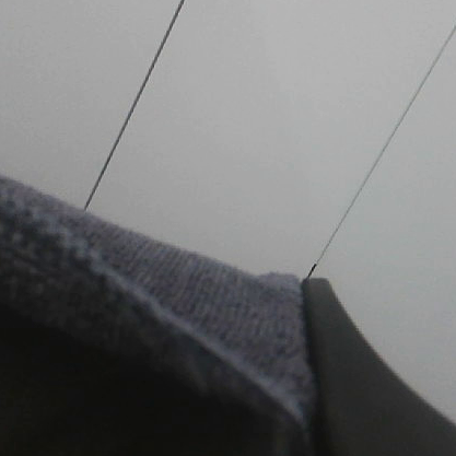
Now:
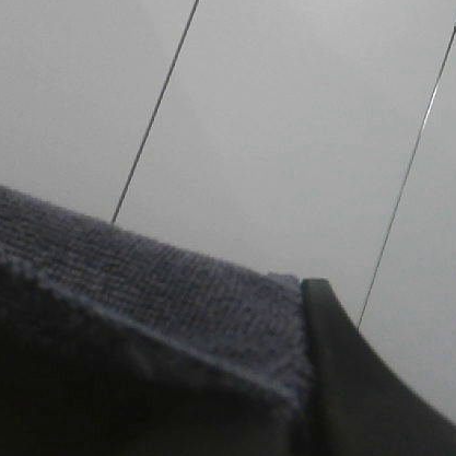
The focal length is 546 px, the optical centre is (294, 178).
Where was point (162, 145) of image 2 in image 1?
[210, 0]
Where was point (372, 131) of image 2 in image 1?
[410, 17]
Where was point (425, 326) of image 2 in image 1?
[419, 199]
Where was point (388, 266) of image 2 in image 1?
[398, 144]
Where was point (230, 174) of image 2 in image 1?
[270, 38]
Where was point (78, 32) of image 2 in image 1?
out of view
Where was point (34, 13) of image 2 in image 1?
out of view
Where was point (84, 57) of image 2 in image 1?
out of view
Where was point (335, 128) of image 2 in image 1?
[375, 8]
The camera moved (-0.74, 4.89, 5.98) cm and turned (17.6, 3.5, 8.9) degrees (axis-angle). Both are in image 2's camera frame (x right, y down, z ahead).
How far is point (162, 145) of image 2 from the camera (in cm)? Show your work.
In image 1: (210, 0)
Lens distortion: small
With the camera's turn undone = (210, 0) rotated by (-17.6, -3.5, -8.9) degrees = (167, 189)
Shift in y = 189 − 145 = 44 px
Pixels from centre = 189 − 178 = 11 px
Depth = (focal length × move down − pixels from centre × move ahead) ÷ shift = (546 × 4.89 − 11 × 5.98) ÷ 44 = (2669.94 − 65.78) ÷ 44 = 2604.16 ÷ 44 = 59.2 cm
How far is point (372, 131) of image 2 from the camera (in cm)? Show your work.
In image 1: (410, 17)
Lens distortion: small
With the camera's turn undone = (410, 17) rotated by (-17.6, -3.5, -8.9) degrees = (359, 177)
Shift in y = 177 − 131 = 46 px
Pixels from centre = 177 − 178 = -1 px
Depth = (focal length × move down − pixels from centre × move ahead) ÷ shift = (546 × 4.89 − (-1) × 5.98) ÷ 46 = (2669.94 − (-5.98)) ÷ 46 = 2675.92 ÷ 46 = 58.2 cm
